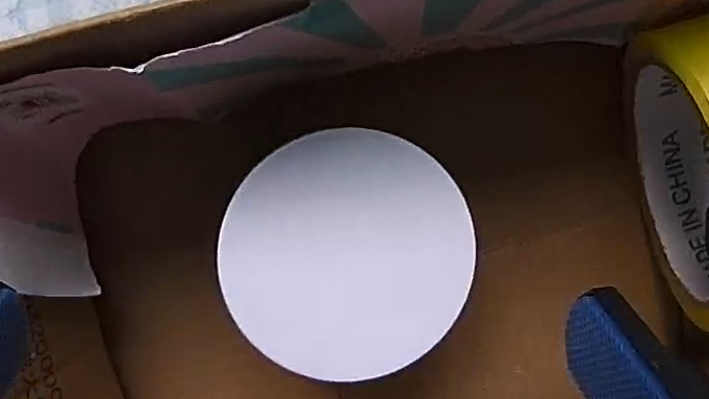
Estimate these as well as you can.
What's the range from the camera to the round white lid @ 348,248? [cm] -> 16.3 cm
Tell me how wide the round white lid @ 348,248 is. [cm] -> 6.8 cm
